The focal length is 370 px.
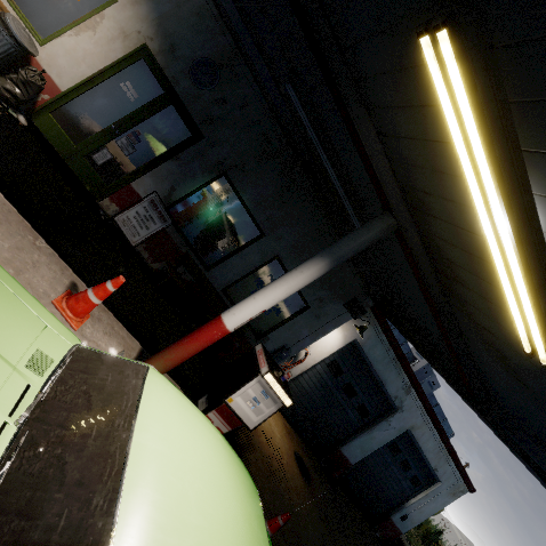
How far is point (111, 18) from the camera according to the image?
20.4 ft

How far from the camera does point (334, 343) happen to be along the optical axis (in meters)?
11.1

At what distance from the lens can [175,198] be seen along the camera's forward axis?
768 centimetres

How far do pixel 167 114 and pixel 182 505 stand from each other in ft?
22.4

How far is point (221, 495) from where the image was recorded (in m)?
2.54

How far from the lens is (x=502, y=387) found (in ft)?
17.3

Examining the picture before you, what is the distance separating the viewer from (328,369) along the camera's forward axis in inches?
461

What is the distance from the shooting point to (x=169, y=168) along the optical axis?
7420 mm

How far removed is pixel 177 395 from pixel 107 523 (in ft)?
3.56

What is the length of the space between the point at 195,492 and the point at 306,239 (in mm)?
6786

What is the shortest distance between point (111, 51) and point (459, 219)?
661cm

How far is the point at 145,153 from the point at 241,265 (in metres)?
3.17

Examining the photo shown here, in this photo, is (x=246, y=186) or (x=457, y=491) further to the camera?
(x=457, y=491)

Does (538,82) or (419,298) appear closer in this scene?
(538,82)

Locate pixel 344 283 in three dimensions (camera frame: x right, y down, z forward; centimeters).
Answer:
(183, 24, 933)

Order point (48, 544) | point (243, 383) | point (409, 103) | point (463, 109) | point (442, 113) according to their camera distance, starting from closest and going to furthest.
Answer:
1. point (48, 544)
2. point (463, 109)
3. point (442, 113)
4. point (409, 103)
5. point (243, 383)

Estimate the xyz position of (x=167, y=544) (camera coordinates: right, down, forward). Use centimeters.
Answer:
(-50, 129, 191)

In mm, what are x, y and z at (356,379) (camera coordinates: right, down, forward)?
(2732, 3396, 12110)

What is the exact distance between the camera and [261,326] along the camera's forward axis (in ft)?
30.9

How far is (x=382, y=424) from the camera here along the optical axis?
12.9 meters

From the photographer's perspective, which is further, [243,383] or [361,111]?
[243,383]

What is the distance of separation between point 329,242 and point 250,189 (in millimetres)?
2337

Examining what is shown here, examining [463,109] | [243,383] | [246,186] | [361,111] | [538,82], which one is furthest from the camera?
[246,186]
